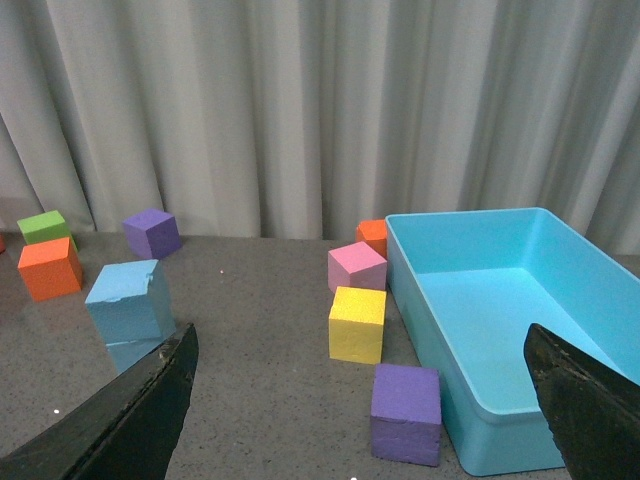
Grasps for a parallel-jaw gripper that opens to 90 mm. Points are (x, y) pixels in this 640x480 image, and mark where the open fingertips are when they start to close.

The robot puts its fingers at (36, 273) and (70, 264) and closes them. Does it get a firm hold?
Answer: No

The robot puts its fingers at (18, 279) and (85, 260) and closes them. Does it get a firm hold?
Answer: Yes

